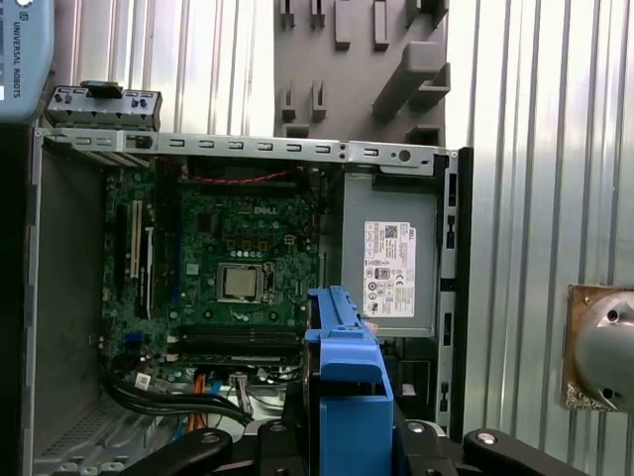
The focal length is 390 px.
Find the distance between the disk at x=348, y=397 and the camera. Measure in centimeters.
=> 11.4
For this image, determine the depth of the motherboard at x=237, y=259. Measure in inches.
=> 17.6
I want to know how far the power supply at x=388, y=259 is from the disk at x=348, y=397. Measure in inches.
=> 8.4
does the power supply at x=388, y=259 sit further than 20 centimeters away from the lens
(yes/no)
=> Yes
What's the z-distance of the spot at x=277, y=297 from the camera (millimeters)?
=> 452
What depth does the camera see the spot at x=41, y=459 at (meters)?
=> 0.314
